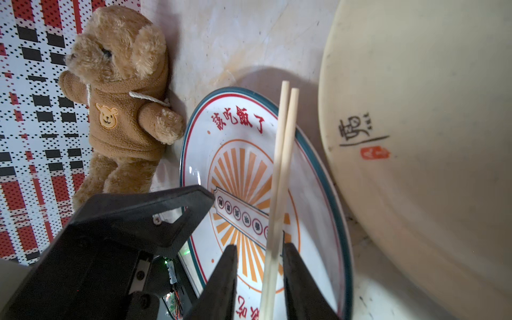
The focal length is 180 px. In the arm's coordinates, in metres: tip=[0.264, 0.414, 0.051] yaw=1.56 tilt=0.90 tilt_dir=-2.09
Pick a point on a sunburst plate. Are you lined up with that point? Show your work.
Sunburst plate: pixel (198, 155)
Where the gripper would land if it went straight down: (280, 247)
Offset right in the image ≈ -0.119 m
Offset up in the image ≈ 0.046 m
Image right, in the arm's axes = (cos(yaw), sin(yaw)) = (cos(1.56), sin(1.56)) = (0.011, 1.000)
Image up, in the arm's axes = (-sin(yaw), cos(yaw)) = (-1.000, 0.011)
Move = offset right × image right + offset up × image up = -0.119 × (0.011, 1.000) + 0.046 × (-1.000, 0.011) = (-0.047, -0.118) m
New position = tip + move = (0.264, 0.414) + (-0.047, -0.118) = (0.217, 0.296) m
Length of the move = √((-0.047)² + (-0.118)²) = 0.127 m
Lined up (within 0.02 m)? 0.127 ≥ 0.02, so no
